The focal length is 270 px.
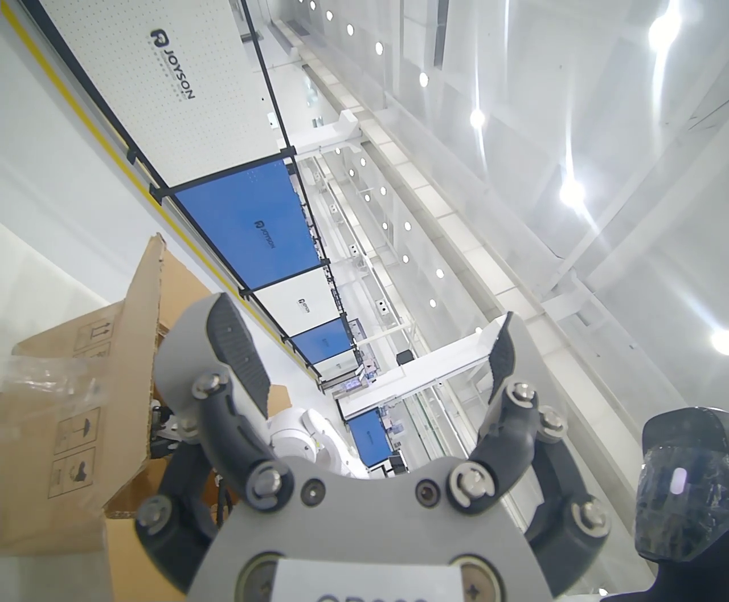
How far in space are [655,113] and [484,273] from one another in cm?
340.6

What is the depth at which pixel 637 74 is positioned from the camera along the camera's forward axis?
2.602 metres

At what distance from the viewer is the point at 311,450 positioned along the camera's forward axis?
0.367 meters

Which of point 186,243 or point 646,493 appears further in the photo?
point 186,243

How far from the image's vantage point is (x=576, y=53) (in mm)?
3056

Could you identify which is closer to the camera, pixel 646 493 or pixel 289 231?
pixel 646 493

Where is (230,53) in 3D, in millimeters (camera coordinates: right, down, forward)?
(-903, -1575, 1627)

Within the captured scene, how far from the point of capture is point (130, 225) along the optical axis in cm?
165.8

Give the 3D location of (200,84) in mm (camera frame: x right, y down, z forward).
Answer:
(-1136, -1423, 1692)

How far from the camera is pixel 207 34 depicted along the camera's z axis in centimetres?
151.5

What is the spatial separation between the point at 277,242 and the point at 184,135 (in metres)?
1.245

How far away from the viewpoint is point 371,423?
6.240 meters

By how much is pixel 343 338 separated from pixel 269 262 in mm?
2417

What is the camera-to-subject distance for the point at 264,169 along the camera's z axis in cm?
227.9

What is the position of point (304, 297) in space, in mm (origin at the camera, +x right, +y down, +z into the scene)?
(-939, -53, 3834)

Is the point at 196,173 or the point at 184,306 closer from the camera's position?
the point at 184,306

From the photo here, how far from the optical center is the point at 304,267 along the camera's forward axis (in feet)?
11.095

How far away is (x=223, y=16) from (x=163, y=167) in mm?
1102

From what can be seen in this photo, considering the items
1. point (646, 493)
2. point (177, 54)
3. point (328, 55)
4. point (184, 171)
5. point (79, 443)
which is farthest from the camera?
point (328, 55)

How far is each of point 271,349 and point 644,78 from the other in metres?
5.434

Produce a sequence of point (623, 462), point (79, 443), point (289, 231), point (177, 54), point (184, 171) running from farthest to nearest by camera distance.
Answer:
point (623, 462) → point (289, 231) → point (184, 171) → point (177, 54) → point (79, 443)

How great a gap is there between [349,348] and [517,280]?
3622 millimetres

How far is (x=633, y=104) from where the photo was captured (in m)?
2.769
